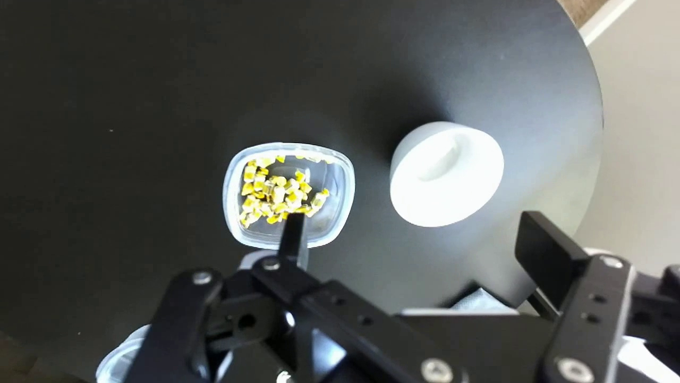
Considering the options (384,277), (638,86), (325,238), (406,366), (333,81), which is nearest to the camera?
(406,366)

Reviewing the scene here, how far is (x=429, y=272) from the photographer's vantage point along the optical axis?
2.532 ft

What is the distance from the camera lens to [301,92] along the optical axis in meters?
0.499

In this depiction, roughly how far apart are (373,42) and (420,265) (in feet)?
1.441

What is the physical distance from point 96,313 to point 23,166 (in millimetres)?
300

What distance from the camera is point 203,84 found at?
0.471m

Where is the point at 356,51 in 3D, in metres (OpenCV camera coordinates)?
(0.018, -0.174, 0.481)

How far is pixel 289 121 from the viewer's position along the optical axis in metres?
0.521

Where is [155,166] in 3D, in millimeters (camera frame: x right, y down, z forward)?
(-251, -35, 525)

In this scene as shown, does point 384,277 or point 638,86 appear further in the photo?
point 638,86

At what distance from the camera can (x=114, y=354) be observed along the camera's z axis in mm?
686

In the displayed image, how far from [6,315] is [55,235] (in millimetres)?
206

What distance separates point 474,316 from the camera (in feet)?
0.314

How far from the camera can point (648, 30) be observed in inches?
50.60

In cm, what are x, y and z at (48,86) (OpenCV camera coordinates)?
(-33.1, -12.0, 43.9)

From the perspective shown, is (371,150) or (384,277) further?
(384,277)

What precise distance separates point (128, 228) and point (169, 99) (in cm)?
22.2

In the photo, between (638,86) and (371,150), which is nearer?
(371,150)

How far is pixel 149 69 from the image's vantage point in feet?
1.475

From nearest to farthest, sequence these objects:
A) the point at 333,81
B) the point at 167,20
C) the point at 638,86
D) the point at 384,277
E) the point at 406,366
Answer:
the point at 406,366 → the point at 167,20 → the point at 333,81 → the point at 384,277 → the point at 638,86

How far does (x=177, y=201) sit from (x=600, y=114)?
2.168 feet

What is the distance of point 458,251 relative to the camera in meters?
0.748

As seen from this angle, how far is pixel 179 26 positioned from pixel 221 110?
0.106m
